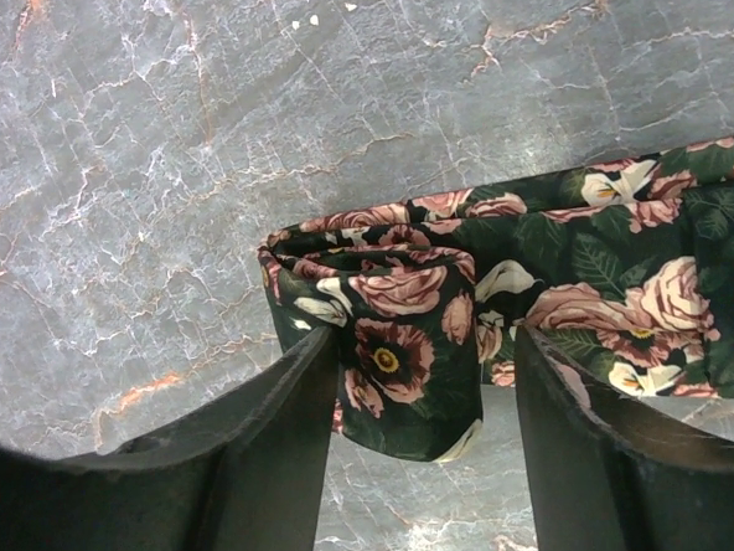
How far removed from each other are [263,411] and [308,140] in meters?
0.11

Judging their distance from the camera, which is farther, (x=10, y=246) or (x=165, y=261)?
(x=10, y=246)

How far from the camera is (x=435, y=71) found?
0.15 metres

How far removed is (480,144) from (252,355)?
4.96 inches

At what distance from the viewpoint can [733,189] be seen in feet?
0.36

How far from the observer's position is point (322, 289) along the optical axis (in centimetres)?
13.4

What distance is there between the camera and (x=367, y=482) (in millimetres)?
207

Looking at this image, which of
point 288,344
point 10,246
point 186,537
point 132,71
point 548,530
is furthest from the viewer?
point 10,246

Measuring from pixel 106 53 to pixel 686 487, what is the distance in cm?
24.0

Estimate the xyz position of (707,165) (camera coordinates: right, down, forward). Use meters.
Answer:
(0.079, -0.026, 0.115)

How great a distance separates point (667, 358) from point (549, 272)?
3.7 centimetres

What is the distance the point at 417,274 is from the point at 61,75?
197 millimetres

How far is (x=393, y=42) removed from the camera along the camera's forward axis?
0.15 m

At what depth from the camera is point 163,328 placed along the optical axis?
0.25 meters

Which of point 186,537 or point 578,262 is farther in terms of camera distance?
point 578,262

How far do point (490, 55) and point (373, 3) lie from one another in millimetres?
39

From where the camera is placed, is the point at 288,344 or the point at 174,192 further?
the point at 174,192

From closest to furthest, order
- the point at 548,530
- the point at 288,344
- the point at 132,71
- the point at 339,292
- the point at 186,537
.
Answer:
the point at 186,537 → the point at 548,530 → the point at 339,292 → the point at 288,344 → the point at 132,71

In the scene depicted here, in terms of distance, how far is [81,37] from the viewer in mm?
224

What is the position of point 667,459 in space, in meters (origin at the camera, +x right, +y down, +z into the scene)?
(0.035, 0.021, 0.058)

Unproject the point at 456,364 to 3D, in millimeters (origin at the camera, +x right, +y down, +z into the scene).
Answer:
(22, 21, 127)

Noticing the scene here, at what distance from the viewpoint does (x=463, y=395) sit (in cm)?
12.9

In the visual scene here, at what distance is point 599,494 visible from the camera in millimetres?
72
